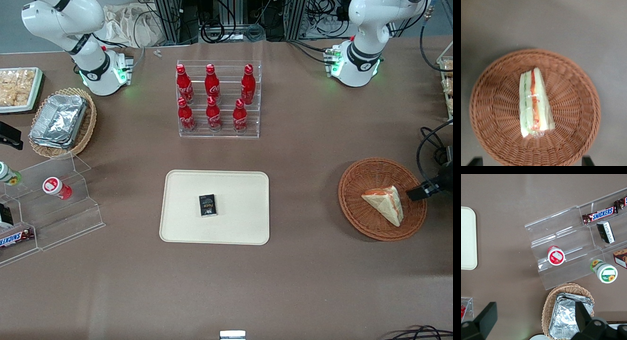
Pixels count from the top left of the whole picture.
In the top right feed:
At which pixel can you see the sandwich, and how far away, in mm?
(534,103), 327 mm

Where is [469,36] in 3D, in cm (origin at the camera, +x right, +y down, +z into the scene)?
(-17.4, -10.9, 42.1)

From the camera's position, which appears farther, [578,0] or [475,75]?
[475,75]

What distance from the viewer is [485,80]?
381 millimetres

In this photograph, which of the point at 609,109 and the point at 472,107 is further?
the point at 609,109

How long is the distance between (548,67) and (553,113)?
108mm

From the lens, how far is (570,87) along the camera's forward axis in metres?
0.404

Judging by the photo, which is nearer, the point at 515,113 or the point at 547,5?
the point at 547,5

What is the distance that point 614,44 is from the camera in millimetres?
396

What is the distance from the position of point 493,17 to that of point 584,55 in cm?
22.9

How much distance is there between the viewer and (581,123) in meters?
0.410

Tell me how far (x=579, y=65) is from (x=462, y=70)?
28.6cm

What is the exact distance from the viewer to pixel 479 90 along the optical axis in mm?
382

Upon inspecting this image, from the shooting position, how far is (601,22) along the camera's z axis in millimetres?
392

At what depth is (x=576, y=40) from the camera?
402 millimetres

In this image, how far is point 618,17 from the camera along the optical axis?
387 mm

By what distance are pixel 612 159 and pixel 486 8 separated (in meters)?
0.488

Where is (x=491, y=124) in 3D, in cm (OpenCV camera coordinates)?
(-12.7, 10.1, 42.6)
